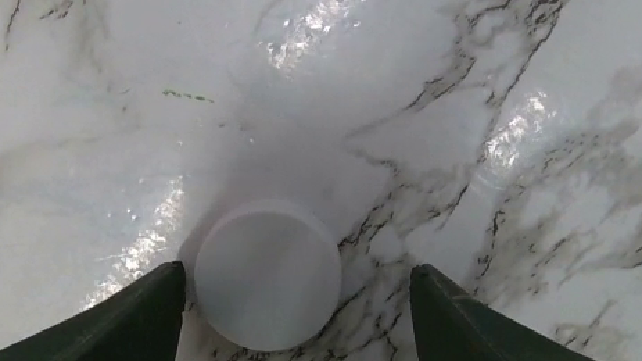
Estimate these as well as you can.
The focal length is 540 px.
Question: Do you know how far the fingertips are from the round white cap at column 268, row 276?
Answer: Approximately 0.3 inches.

